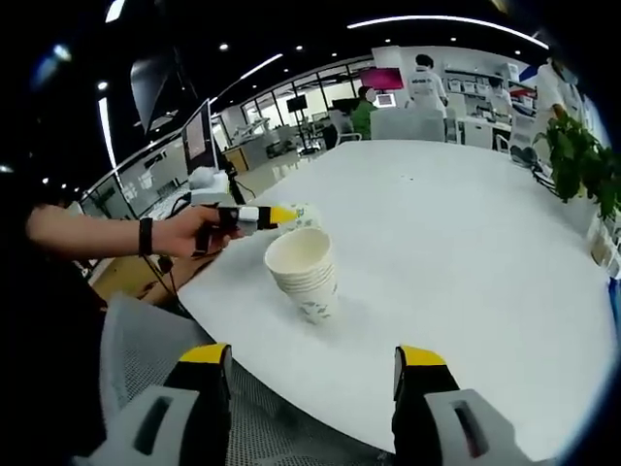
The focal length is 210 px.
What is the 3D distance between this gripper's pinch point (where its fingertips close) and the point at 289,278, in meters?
0.09

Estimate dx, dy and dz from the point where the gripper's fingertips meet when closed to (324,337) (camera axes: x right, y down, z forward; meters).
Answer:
(0.005, 0.058, 0.120)

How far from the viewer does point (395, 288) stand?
274 millimetres

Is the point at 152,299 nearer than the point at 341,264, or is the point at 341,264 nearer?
the point at 341,264

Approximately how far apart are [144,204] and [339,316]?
6.00 meters

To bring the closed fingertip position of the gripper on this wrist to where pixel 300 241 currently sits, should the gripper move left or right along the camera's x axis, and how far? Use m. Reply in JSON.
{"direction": "left", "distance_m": 0.026}

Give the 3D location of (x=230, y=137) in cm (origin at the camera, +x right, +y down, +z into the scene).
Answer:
(-238.9, -329.7, 498.2)

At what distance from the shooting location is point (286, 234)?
0.25 m

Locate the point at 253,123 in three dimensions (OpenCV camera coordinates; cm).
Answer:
(-146.1, -316.3, 426.4)

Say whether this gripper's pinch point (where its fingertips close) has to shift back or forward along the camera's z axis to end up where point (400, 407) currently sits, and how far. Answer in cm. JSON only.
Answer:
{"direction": "back", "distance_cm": 6.5}

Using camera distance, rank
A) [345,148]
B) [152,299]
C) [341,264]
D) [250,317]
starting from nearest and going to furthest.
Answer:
1. [250,317]
2. [341,264]
3. [152,299]
4. [345,148]

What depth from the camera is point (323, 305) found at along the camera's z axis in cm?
24.0

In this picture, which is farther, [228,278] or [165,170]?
[165,170]

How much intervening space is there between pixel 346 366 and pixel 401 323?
8.7 centimetres

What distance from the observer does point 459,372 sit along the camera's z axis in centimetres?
15.3

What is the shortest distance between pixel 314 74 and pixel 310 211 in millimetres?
5348

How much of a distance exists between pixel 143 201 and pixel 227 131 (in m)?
3.12

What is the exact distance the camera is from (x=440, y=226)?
0.35 m

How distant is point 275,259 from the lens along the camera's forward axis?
0.23 meters

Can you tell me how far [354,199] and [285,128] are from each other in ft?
16.32

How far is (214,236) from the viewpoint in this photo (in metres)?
0.32

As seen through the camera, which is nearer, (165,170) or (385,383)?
(385,383)

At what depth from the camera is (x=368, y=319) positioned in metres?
0.25

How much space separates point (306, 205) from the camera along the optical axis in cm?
42.5

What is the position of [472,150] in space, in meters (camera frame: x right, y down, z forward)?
(0.760, -0.470, 0.659)

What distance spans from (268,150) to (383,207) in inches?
186.75

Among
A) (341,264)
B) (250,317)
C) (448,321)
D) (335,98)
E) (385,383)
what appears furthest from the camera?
(335,98)
